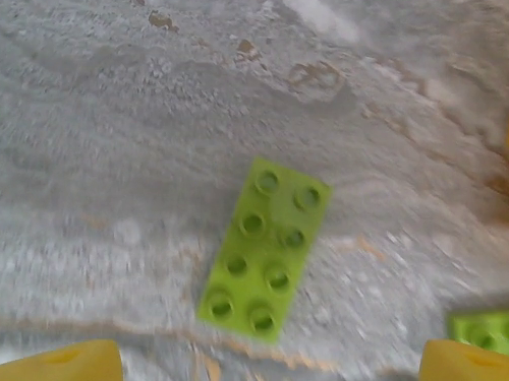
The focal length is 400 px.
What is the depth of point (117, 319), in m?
0.152
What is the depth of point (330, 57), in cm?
15.9
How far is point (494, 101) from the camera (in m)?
0.165
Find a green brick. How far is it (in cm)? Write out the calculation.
Pixel: (281, 206)
Edges: (235, 330), (293, 171)
Size in pixels = √((293 − 235)² + (330 − 171)²) = 169 px
Real size ≈ 6.2 cm
Distance from the camera = focal length × real size ÷ size in pixels = 400 × 6.2 ÷ 169 = 14.7 cm
